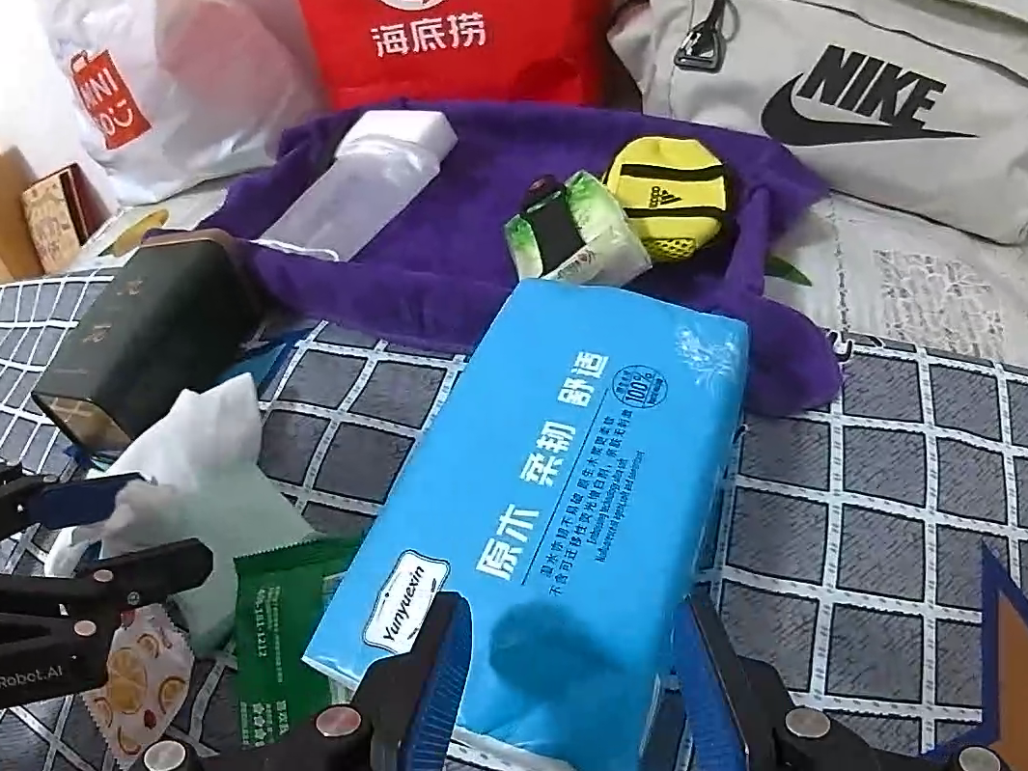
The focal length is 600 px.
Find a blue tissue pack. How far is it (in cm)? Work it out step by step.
Pixel: (560, 477)
Edge pixels: (409, 455), (700, 564)
Size in pixels = √((700 − 409)² + (564 − 455)²) = 311 px
Real size ≈ 8.9 cm
Depth = focal length × real size ÷ size in pixels = 600 × 8.9 ÷ 311 = 17.2 cm
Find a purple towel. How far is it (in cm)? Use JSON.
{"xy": [462, 254], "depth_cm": 30.9}
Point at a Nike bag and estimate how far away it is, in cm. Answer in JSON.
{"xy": [849, 82], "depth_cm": 28.4}
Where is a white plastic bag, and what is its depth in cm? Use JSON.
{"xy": [144, 42], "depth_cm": 27.5}
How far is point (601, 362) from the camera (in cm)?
18.2
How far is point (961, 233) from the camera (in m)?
0.323
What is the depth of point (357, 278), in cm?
25.8
